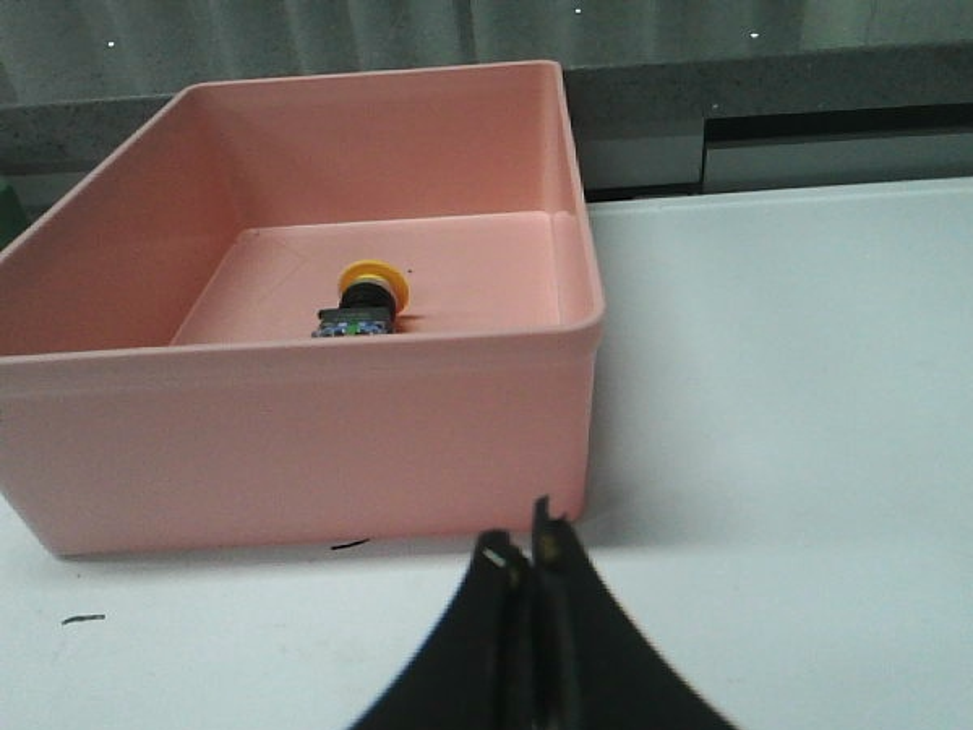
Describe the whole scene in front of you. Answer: A pink, open-topped rectangular bin sits on a white surface, holding a small device with a round yellow top and a black body. My dark gripper fingers reach in from the bottom of the view, and two short black marks are on the white surface near the bin. Behind it are a speckled grey ledge and a grey, ribbed-looking backdrop.
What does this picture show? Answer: It shows a pink plastic bin on a white surface with a small yellow-topped black device inside, seen past my dark gripper fingers.
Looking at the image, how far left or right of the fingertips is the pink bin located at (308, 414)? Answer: 0.074 metres to the left
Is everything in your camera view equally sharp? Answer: No, the nearest part is blurry.
